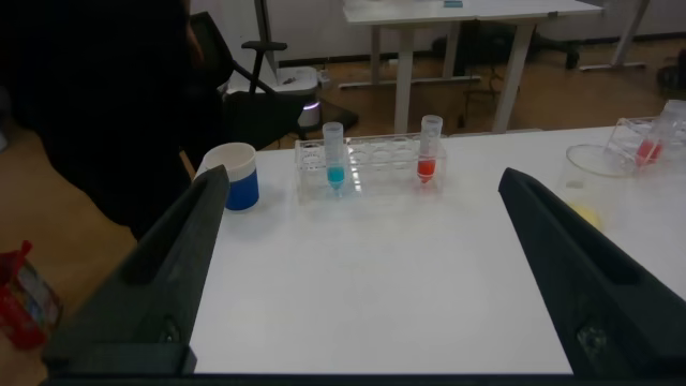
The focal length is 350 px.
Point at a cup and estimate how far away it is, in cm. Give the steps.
Position in the image: (232, 154)
Edge pixels: (226, 144), (231, 209)
Span in pixels = √((231 - 226)² + (209 - 144)²) = 65 px
Actual span ≈ 10.2 cm
Depth = focal length × actual span / span in pixels = 350 × 10.2 / 65 = 54.9 cm
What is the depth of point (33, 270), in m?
1.125
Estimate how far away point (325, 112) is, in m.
2.472
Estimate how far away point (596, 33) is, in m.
3.431
